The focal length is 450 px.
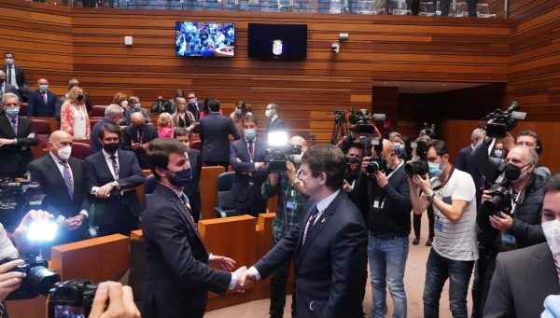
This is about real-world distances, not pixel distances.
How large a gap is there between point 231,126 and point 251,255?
2272 mm

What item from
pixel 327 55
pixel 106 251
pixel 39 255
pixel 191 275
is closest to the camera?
pixel 39 255

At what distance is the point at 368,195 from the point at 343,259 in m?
1.38

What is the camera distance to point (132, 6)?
973 centimetres

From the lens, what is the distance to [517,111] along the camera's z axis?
11.0 feet

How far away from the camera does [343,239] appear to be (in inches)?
77.9

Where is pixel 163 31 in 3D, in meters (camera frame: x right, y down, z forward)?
(-2.54, -2.79, 9.76)

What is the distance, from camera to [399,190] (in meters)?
3.12

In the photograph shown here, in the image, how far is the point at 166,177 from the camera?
2271 mm

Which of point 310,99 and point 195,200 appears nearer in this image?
point 195,200

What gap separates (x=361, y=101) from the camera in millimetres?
10102

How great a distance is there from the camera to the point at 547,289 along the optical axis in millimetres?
1338

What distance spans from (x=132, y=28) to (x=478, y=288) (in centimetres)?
892

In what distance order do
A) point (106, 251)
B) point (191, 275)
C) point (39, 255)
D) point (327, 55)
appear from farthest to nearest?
point (327, 55) > point (106, 251) > point (191, 275) > point (39, 255)

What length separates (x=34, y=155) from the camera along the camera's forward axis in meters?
6.09

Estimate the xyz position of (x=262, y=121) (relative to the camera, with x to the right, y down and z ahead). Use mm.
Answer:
(-388, -839, 10047)

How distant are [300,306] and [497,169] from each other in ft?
5.97

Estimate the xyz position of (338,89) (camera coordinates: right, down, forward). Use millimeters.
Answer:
(1313, -1575, 10055)

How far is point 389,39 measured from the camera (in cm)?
997

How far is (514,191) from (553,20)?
767cm

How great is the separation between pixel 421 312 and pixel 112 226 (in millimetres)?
2692

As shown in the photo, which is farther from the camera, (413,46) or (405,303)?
(413,46)

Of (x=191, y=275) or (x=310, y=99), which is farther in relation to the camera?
(x=310, y=99)
